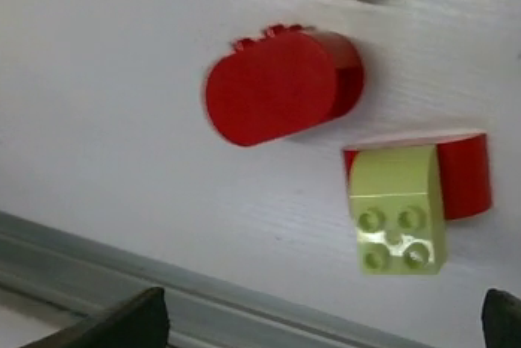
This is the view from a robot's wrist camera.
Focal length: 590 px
Operator: So in this frame, is the round-topped red lego at (x=294, y=79) off to the left or the right of the gripper?
1: left 2: right
Robot: 1
Operator: The yellow-green lego at (x=394, y=181) doesn't move. Which way, right or left, does the round-topped red lego at (x=294, y=79) need to travel in the image to reach it?
1: left 2: right
Robot: 2
